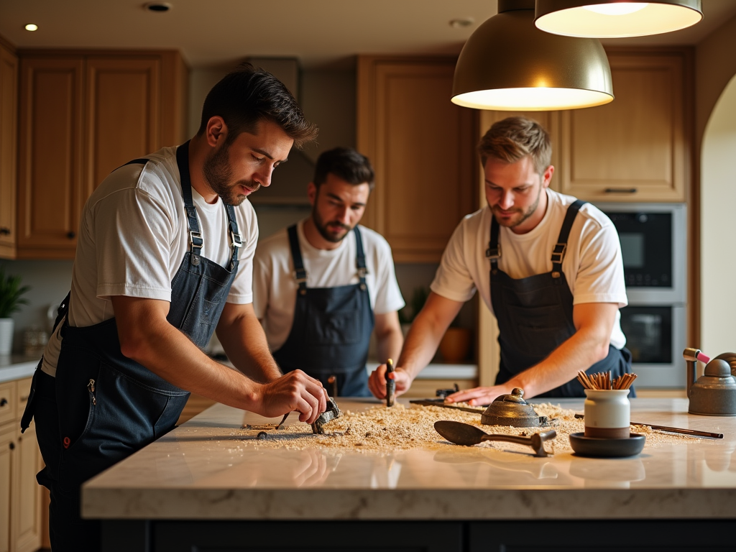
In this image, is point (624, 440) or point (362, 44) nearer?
point (624, 440)

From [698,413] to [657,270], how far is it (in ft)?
6.87

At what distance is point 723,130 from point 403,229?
171cm

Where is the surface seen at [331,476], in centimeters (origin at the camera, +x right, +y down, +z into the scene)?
(-6, 31, 117)

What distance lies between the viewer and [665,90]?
3.96 meters

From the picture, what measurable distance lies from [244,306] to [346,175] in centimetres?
87

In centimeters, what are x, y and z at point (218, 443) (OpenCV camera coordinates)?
(-30, 33, 149)

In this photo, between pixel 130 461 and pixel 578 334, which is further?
pixel 578 334

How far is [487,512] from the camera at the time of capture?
3.62 ft

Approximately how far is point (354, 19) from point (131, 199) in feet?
7.71

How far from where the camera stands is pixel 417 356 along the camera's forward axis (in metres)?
2.49

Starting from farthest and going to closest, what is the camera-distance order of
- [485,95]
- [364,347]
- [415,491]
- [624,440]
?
1. [364,347]
2. [485,95]
3. [624,440]
4. [415,491]

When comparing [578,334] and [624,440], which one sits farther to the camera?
[578,334]

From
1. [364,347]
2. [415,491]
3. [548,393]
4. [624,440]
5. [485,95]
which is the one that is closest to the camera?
[415,491]

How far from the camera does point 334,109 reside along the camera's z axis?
4578mm

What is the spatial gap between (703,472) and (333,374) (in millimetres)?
1839

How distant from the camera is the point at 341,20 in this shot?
3.65 m

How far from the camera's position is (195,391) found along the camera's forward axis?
61.6 inches

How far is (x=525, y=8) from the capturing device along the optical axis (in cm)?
188

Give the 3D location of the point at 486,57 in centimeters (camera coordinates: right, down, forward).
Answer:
(29, -54, 187)

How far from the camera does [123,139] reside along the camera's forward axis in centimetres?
411

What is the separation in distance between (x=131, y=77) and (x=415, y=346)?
2.52 meters

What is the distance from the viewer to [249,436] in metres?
1.58
